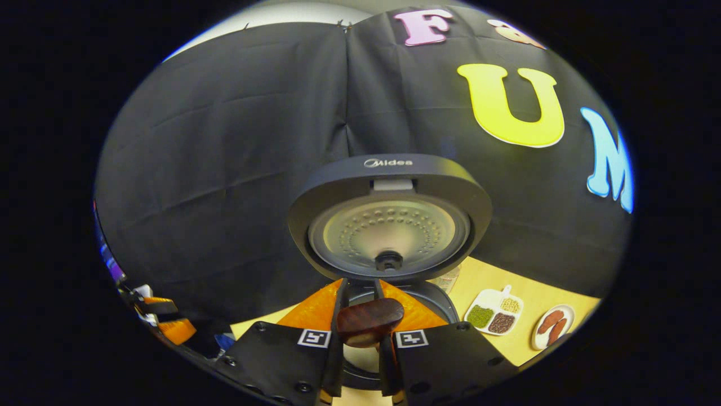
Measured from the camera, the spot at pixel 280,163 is 0.814 m away.
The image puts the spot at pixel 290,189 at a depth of 0.864 m.
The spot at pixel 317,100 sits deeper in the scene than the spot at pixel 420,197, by 0.708 m.
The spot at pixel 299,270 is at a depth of 0.928 m.
